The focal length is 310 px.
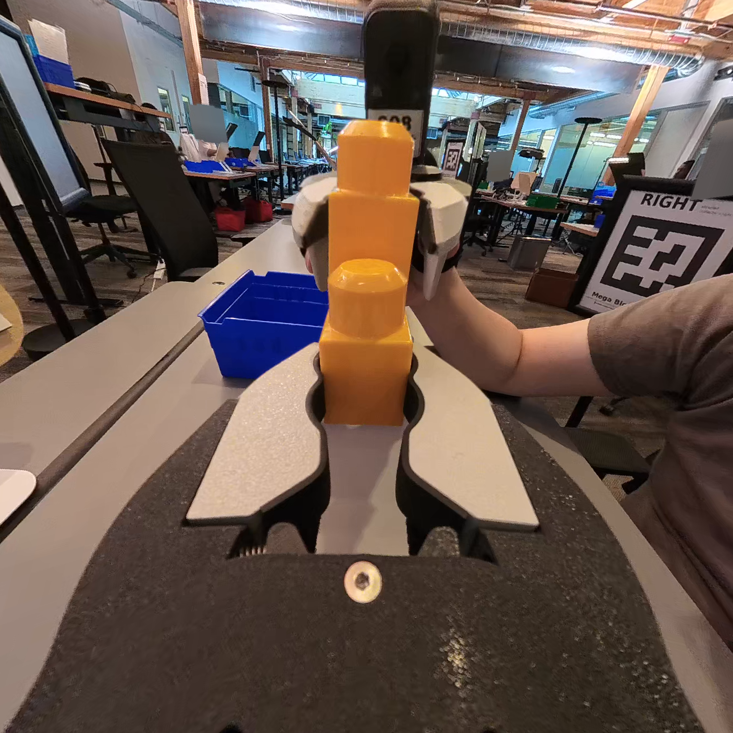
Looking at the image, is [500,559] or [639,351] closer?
[500,559]

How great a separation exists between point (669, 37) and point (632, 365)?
6.946m

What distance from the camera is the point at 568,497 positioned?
0.068m

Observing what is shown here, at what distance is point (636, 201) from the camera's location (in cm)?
64.4

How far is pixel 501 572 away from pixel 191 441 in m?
0.074

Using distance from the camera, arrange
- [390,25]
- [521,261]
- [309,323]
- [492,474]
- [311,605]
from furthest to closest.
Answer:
[521,261] → [309,323] → [390,25] → [492,474] → [311,605]

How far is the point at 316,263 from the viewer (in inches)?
7.05

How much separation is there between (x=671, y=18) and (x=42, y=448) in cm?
707.3

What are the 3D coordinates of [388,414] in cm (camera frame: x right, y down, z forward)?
(0.9, 1.8, 12.0)

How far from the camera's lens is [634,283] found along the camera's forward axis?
689mm

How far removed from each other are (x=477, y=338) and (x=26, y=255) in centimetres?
204.6

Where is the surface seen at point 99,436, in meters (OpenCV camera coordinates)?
(-0.301, 0.079, 0.347)

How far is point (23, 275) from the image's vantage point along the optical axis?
240.5 centimetres

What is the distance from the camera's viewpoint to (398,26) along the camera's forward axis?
17.6 centimetres

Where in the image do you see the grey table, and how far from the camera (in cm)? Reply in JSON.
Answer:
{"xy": [119, 396], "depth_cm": 39.9}

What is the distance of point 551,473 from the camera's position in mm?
73

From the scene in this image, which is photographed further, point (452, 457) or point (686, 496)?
point (686, 496)

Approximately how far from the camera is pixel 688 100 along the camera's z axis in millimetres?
4877
